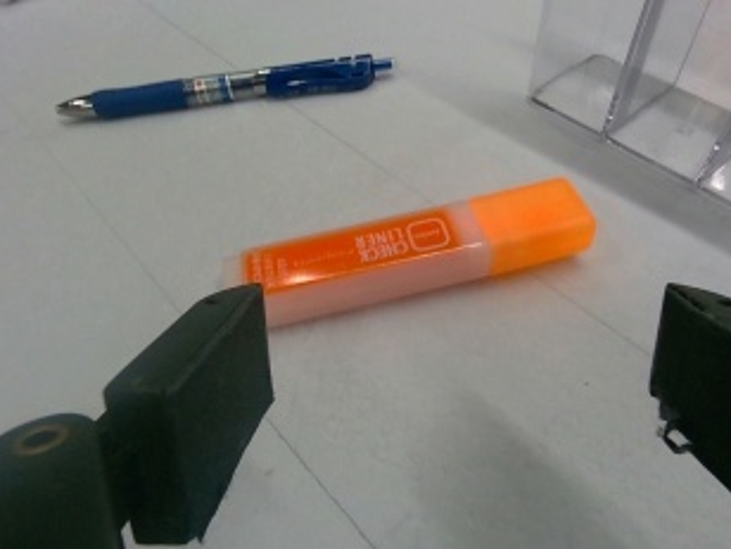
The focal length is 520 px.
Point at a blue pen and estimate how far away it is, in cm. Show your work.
Location: (224, 84)
Edges: (57, 108), (390, 69)
Span in pixels = sqrt((390 - 57)^2 + (108 - 69)^2) = 335 px
Actual span ≈ 14.7 cm
Distance = focal length * actual span / span in pixels = 520 * 14.7 / 335 = 22.8 cm
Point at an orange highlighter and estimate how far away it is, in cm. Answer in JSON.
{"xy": [416, 248], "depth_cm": 15.6}
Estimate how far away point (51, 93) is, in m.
0.243
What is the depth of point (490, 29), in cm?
27.3
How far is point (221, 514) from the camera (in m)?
0.127
